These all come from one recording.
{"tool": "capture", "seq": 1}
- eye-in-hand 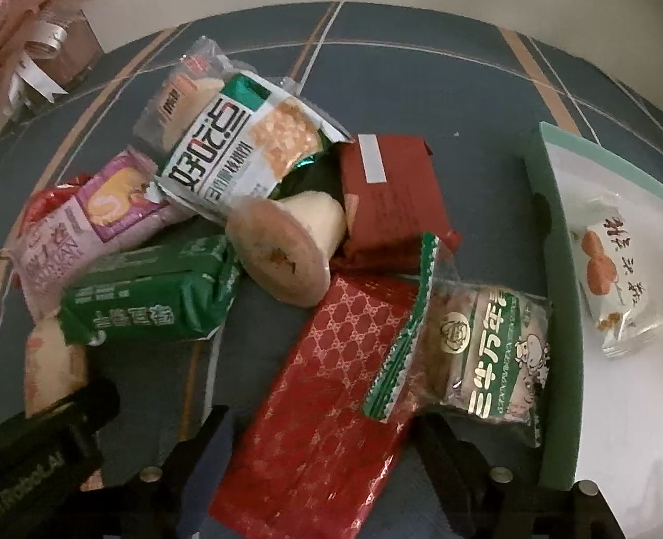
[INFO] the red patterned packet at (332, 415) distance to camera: 9 cm
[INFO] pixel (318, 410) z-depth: 9 cm
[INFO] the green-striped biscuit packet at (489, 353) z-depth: 9 cm
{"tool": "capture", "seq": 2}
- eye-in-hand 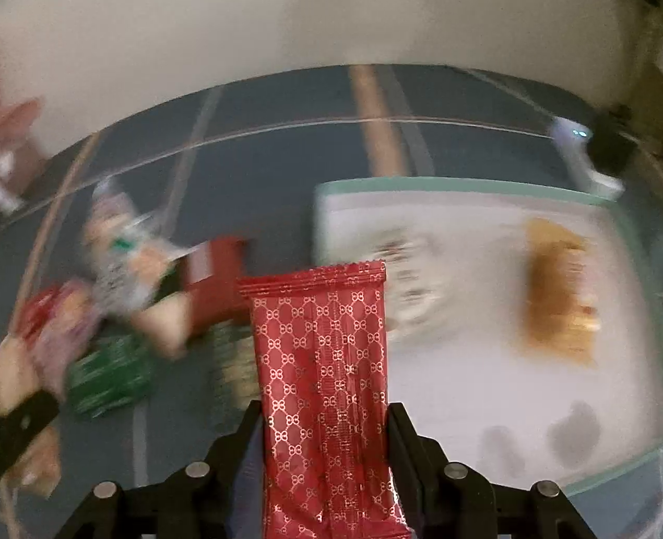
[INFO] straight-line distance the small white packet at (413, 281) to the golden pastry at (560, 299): 11 cm
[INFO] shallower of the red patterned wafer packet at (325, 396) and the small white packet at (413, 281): the red patterned wafer packet
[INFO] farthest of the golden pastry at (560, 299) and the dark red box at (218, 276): the dark red box
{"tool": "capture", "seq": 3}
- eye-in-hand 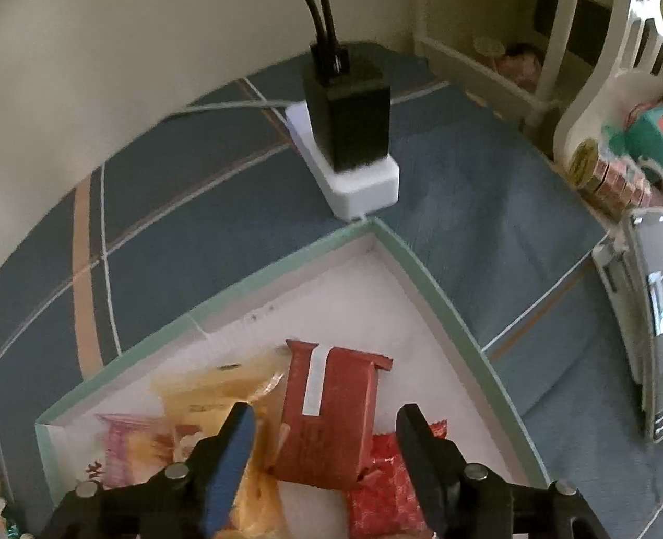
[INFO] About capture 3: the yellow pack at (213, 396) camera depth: 13 cm
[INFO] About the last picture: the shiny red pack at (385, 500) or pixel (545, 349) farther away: pixel (545, 349)
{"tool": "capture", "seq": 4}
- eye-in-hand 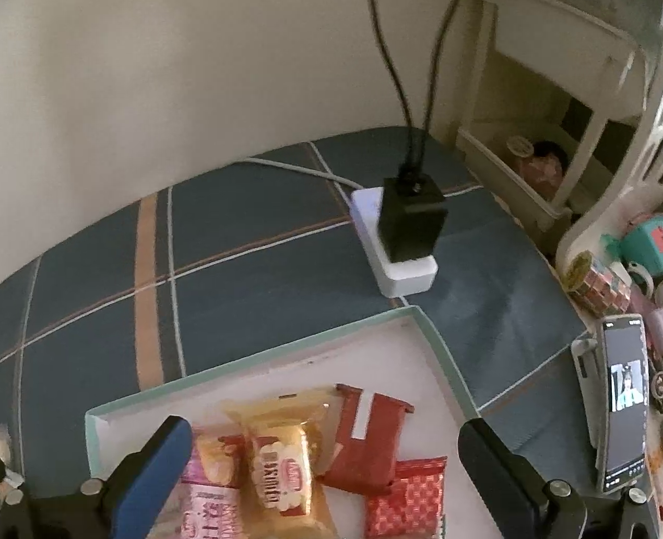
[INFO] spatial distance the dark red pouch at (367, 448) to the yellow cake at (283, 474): 5 cm
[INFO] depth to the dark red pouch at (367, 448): 17 cm
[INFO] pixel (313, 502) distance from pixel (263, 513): 3 cm
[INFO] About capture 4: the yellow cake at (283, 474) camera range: 15 cm
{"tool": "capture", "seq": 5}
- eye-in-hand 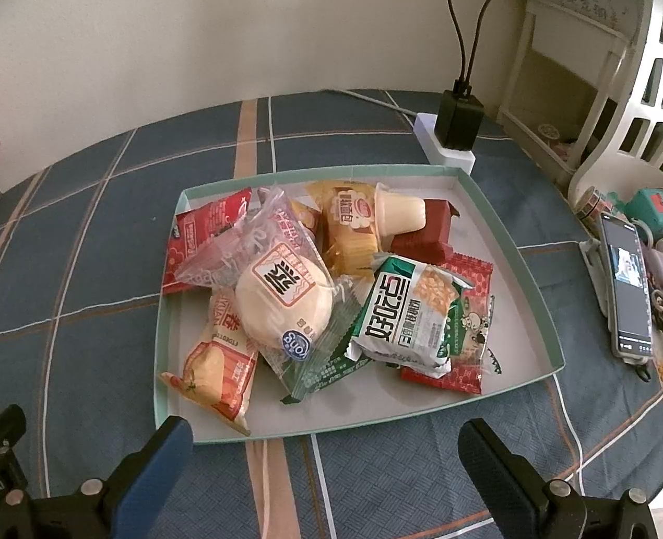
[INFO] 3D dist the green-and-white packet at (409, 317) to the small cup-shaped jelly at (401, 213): 9 cm
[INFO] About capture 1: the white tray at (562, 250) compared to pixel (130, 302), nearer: pixel (130, 302)
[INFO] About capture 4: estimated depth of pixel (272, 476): 15 cm
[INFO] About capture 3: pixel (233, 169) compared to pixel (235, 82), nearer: pixel (233, 169)
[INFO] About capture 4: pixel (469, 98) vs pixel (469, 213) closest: pixel (469, 213)
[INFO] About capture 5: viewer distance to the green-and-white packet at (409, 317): 18 cm
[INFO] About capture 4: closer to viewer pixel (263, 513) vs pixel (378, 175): pixel (263, 513)
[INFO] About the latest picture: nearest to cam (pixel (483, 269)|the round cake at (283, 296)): the round cake at (283, 296)
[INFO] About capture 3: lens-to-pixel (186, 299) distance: 20 cm
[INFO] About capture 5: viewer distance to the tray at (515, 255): 25 cm
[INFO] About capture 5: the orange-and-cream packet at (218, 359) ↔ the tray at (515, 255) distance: 25 cm
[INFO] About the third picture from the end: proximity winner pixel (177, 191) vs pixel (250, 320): pixel (250, 320)
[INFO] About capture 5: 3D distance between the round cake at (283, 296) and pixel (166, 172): 30 cm
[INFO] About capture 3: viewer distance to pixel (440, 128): 26 cm
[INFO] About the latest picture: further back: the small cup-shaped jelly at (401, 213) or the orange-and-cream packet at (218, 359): the small cup-shaped jelly
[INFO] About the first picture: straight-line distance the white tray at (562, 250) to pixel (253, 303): 13 cm
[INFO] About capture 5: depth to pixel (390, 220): 24 cm
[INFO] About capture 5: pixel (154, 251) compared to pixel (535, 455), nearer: pixel (535, 455)
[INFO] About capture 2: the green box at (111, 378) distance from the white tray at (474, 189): 33 cm
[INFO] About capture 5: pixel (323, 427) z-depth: 19 cm
